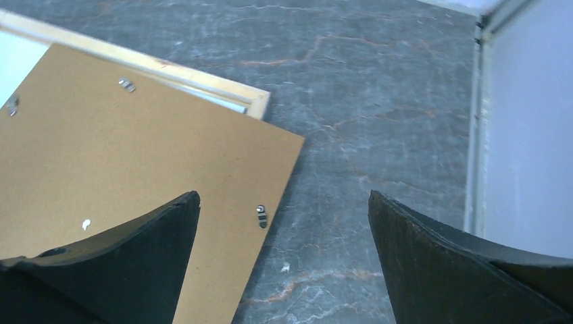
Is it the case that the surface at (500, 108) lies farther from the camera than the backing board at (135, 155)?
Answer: yes
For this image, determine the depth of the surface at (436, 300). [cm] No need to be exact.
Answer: 8
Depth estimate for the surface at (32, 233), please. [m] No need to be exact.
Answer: 0.27
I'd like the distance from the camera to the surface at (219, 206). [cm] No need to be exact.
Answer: 29
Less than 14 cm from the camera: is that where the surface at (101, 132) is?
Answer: no
